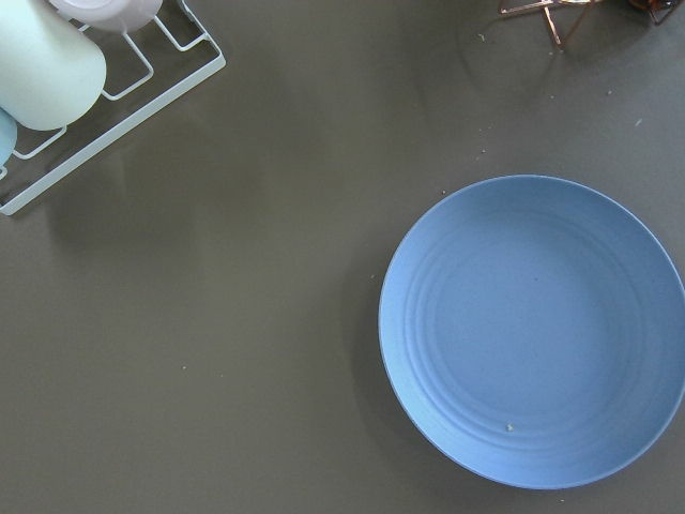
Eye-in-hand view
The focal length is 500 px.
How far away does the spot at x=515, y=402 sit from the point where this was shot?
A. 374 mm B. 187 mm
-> A.
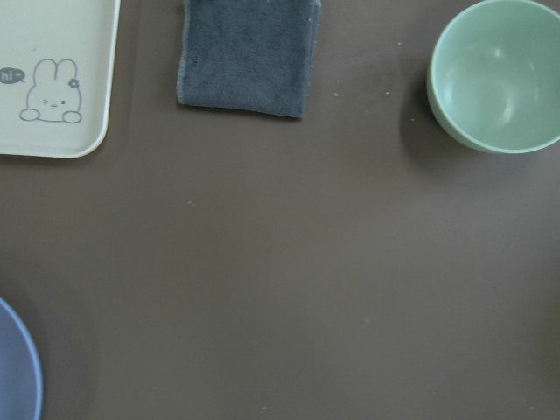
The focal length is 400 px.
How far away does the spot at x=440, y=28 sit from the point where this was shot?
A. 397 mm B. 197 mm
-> A.
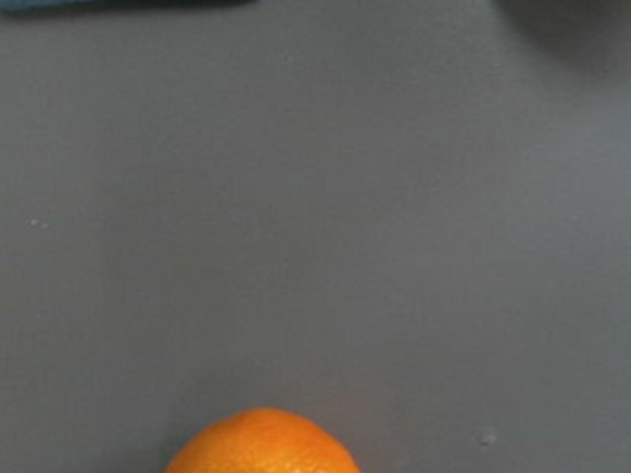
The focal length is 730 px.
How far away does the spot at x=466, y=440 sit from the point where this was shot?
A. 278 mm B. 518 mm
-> A.
